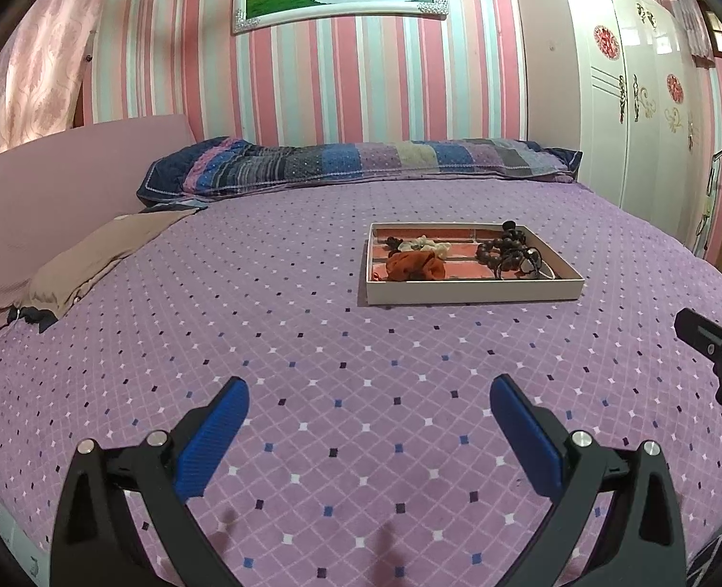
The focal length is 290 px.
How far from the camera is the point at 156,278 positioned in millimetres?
519

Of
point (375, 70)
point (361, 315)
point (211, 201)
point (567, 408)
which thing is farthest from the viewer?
point (375, 70)

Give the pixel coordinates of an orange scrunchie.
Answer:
(413, 267)

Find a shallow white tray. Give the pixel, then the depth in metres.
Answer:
[471,293], 0.370 metres

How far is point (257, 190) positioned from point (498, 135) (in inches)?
61.02

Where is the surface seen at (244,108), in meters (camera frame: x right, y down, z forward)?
(-0.756, -1.184, 1.519)

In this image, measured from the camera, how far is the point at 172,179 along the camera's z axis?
1162 millimetres

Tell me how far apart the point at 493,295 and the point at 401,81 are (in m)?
1.69

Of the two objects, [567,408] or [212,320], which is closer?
[567,408]

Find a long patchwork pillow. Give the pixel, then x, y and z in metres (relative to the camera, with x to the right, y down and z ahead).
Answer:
(358, 166), at (-0.014, -0.526, 1.139)

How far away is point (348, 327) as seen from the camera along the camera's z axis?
354 mm

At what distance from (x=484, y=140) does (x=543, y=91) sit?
0.59 meters

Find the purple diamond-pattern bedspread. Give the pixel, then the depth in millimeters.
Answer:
(318, 359), 307 millimeters

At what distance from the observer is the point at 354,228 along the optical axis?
661 millimetres

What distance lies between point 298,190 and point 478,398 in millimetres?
1058

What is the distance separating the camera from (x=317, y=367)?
296 millimetres

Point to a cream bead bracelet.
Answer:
(426, 244)

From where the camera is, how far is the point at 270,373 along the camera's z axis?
11.33 inches

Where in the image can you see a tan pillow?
(90,259)

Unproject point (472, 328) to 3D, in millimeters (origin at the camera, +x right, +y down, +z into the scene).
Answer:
(132, 41, 331)

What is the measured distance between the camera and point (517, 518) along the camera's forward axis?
0.14 metres

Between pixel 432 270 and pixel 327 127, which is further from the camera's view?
pixel 327 127

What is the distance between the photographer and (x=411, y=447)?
0.687ft
